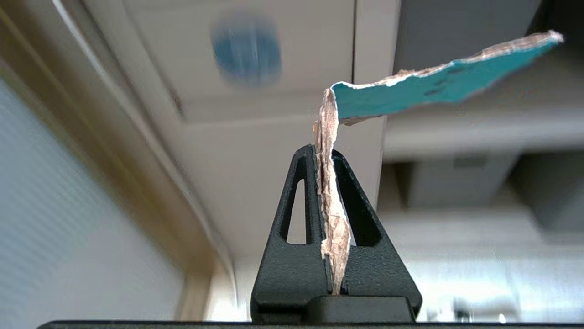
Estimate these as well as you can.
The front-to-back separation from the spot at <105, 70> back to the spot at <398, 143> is 20.3 cm.
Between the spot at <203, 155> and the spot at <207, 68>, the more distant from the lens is the spot at <203, 155>.
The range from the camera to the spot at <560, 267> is 83.2 cm.
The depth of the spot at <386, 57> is 43.4 cm.
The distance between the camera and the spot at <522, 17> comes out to 49.5 cm.
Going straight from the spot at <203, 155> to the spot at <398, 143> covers 40.4 cm.
